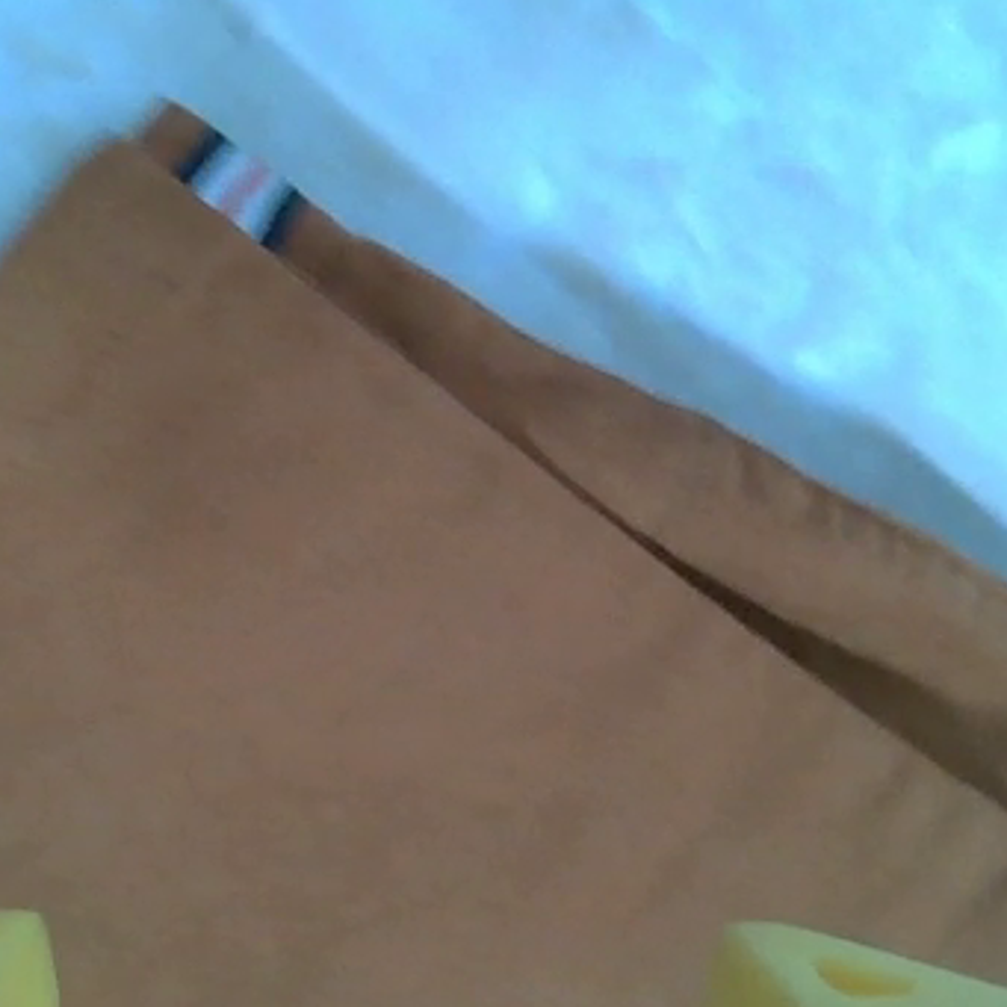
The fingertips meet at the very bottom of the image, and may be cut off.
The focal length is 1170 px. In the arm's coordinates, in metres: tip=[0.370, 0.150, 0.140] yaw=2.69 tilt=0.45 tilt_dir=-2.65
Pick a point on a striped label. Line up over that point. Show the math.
Striped label: at (243, 184)
Going straight down, the gripper lands at: (208, 690)
Offset right in the image ≈ 0.009 m
Offset up in the image ≈ 0.088 m
Image right, in the arm's axes = (cos(yaw), sin(yaw)) = (cos(2.69), sin(2.69)) = (-0.900, 0.436)
Image up, in the arm's axes = (-sin(yaw), cos(yaw)) = (-0.436, -0.900)
Move = offset right × image right + offset up × image up = 0.009 × (-0.900, 0.436) + 0.088 × (-0.436, -0.900) = (-0.046, -0.075) m
Target = tip + move = (0.370, 0.150) + (-0.046, -0.075) = (0.324, 0.075) m
Distance to move = √((-0.046)² + (-0.075)²) = 0.088 m
Lined up before the move (within 0.02 m)? 0.088 ≥ 0.02, so no
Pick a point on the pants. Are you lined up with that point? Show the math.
Pants: at (335, 719)
Going straight down, the gripper lands at: (208, 690)
Offset right in the image ≈ 0.022 m
Offset up in the image ≈ -0.006 m
Image right, in the arm's axes = (cos(yaw), sin(yaw)) = (cos(2.69), sin(2.69)) = (-0.900, 0.436)
Image up, in the arm's axes = (-sin(yaw), cos(yaw)) = (-0.436, -0.900)
Move = offset right × image right + offset up × image up = 0.022 × (-0.900, 0.436) + (-0.006) × (-0.436, -0.900) = (-0.017, 0.015) m
Target = tip + move = (0.370, 0.150) + (-0.017, 0.015) = (0.353, 0.165) m
Distance to move = √((-0.017)² + 0.015²) = 0.023 m
Lined up (within 0.02 m)? 0.023 ≥ 0.02, so no
